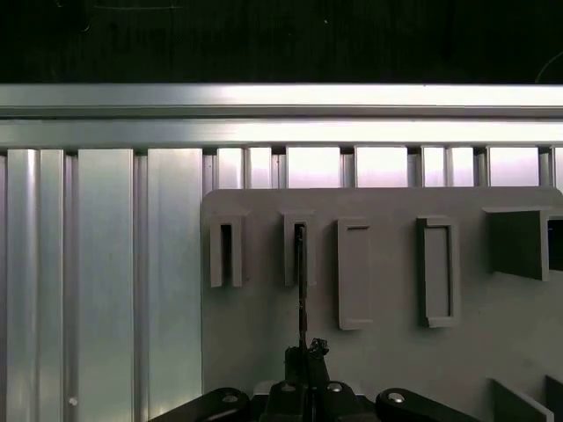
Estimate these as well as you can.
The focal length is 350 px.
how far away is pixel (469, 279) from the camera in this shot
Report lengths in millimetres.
195 mm.
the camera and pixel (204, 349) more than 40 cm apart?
Nope.
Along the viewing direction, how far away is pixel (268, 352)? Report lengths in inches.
7.6 in.
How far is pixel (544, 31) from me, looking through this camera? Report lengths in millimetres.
1045 mm.
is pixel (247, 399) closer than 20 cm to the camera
Yep.
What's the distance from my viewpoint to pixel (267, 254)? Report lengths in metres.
0.192 m.
